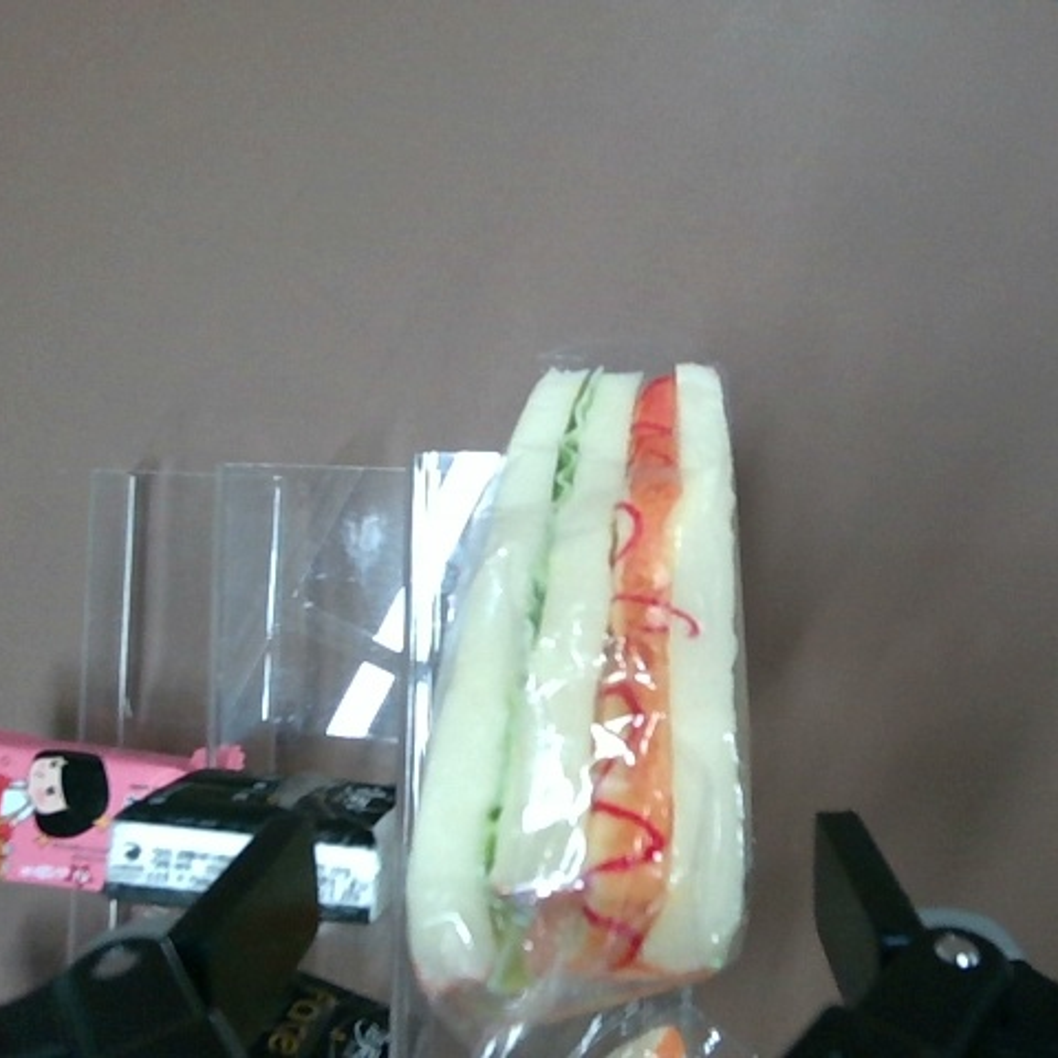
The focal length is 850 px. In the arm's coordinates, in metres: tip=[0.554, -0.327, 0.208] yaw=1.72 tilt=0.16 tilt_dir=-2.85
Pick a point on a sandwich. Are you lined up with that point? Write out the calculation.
Sandwich: pixel (587, 708)
Where the gripper would land: (573, 821)
Offset right in the image ≈ 0.003 m
Offset up in the image ≈ 0.023 m
Image right, in the arm's axes = (cos(yaw), sin(yaw)) = (cos(1.72), sin(1.72)) = (-0.149, 0.989)
Image up, in the arm's axes = (-sin(yaw), cos(yaw)) = (-0.989, -0.149)
Move = offset right × image right + offset up × image up = 0.003 × (-0.149, 0.989) + 0.023 × (-0.989, -0.149) = (-0.023, 0.000) m
Target = tip + move = (0.554, -0.327) + (-0.023, 0.000) = (0.531, -0.327) m
Length of the move = √((-0.023)² + 0.000²) = 0.023 m
Lined up (within 0.02 m)? 0.023 ≥ 0.02, so no
